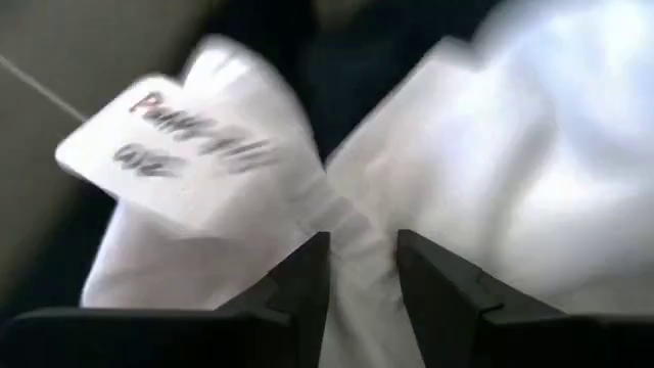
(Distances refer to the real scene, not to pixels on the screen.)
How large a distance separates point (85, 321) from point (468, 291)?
0.199 ft

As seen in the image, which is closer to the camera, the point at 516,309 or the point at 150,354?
the point at 150,354

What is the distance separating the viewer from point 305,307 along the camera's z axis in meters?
0.064

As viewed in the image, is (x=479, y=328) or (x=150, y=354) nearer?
(x=150, y=354)

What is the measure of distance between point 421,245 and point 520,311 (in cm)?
3.4

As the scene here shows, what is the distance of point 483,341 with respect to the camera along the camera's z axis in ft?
0.182

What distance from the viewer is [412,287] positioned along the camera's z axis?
89 mm

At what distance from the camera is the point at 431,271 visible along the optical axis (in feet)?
0.248

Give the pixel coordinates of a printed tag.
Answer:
(175,153)

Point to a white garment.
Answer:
[491, 175]

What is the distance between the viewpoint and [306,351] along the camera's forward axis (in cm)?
6.6

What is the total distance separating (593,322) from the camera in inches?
1.37

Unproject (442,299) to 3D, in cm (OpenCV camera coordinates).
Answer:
(2.4, 2.4, 7.1)

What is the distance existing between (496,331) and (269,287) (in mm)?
41

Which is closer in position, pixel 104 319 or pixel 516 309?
pixel 104 319

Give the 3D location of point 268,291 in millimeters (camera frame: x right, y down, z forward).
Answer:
(-12, 21, 65)

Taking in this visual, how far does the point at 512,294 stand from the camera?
6.2cm

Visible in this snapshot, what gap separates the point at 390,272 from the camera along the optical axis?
118 millimetres

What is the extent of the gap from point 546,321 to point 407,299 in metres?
0.055
